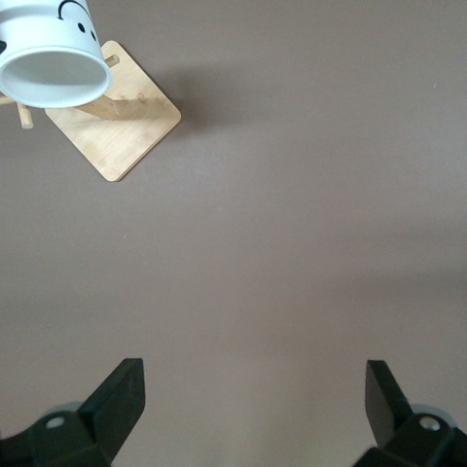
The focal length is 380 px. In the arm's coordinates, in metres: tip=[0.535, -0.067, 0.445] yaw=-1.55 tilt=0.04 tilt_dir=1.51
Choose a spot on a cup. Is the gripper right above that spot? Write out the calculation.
Cup: at (43, 43)
Spot straight below the gripper: (284, 252)
Error right in the image ≈ -0.183 m
Error up in the image ≈ 0.211 m
Image right, in the arm's axes = (cos(yaw), sin(yaw)) = (cos(-1.55), sin(-1.55)) = (0.021, -1.000)
Image up, in the arm's axes = (-sin(yaw), cos(yaw)) = (1.000, 0.021)
Move = error right × image right + error up × image up = -0.183 × (0.021, -1.000) + 0.211 × (1.000, 0.021) = (0.207, 0.187) m
New position = tip + move = (0.535, -0.067) + (0.207, 0.187) = (0.742, 0.120) m
Length of the move = √(0.207² + 0.187²) = 0.279 m
Lined up (within 0.02 m)? 0.279 ≥ 0.02, so no
